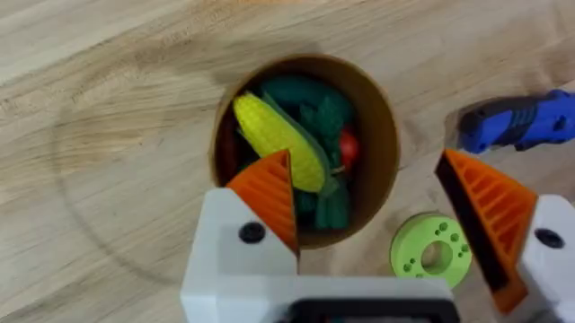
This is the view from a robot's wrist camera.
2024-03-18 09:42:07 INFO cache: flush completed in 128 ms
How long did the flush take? 128 ms
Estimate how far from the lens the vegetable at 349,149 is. 29.3 cm
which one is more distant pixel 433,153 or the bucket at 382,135 pixel 433,153
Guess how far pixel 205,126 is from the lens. 30.9 cm
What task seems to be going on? A gripper seems to be picking up or dropping off items at a round container.
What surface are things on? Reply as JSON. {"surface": "light wood-grain tabletop"}
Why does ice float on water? Ice floats because it is less dense than liquid water.
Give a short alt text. Gripper with orange fingertips above a tabletop container
